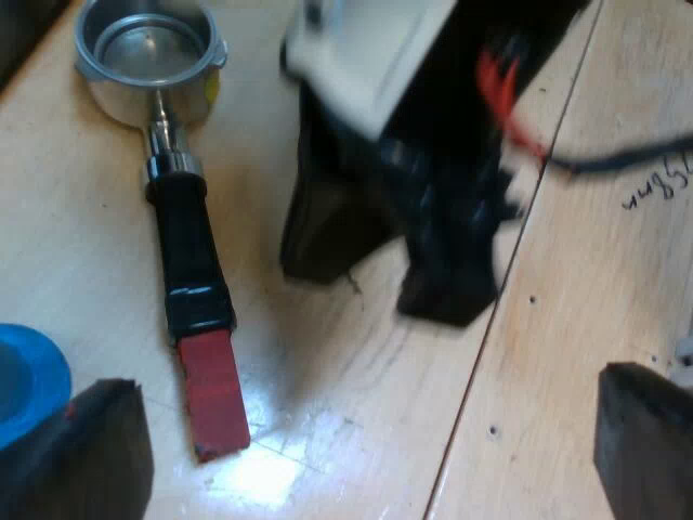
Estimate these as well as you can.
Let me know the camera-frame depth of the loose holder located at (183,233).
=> 27.1 cm
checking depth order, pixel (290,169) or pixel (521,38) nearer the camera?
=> pixel (521,38)
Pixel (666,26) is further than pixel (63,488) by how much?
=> 32.8 cm
